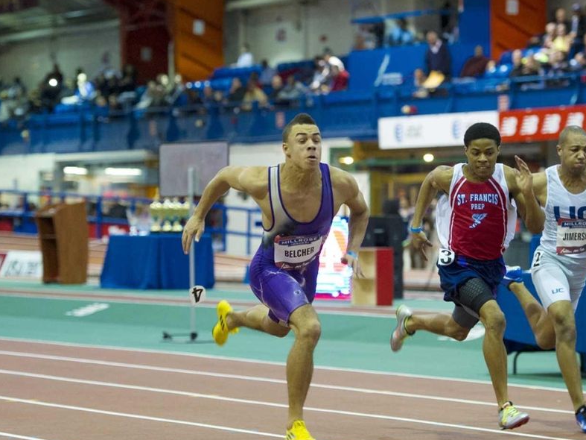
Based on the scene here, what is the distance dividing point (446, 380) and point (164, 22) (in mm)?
30752

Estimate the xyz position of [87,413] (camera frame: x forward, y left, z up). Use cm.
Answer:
(1015, 160, -150)

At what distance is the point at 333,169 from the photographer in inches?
336

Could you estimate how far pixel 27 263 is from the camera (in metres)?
28.7

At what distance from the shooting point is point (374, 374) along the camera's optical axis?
43.4ft

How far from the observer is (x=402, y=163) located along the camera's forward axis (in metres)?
32.1

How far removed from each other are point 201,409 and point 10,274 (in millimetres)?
18993

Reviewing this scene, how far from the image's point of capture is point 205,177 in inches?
679

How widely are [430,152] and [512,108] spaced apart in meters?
3.67

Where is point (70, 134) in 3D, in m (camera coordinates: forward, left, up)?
(39.08, 6.65, 2.55)

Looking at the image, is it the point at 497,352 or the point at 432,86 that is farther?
the point at 432,86

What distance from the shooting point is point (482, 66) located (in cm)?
2991

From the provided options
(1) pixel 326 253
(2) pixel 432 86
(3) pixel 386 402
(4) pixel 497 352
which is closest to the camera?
(4) pixel 497 352

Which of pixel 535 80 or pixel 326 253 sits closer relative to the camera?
pixel 326 253

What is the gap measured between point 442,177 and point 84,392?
401 centimetres

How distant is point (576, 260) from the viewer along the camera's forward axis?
9867 mm

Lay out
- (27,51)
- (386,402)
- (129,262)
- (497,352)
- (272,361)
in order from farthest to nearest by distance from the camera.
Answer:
(27,51)
(129,262)
(272,361)
(386,402)
(497,352)

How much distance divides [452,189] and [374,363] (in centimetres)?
514

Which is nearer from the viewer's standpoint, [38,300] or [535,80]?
[38,300]

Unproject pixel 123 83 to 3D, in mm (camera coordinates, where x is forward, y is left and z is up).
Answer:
(39456, 5089, 4119)

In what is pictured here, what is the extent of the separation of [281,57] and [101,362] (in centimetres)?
2807

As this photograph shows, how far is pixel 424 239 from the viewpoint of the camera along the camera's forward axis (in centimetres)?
986

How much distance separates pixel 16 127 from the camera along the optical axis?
40825mm
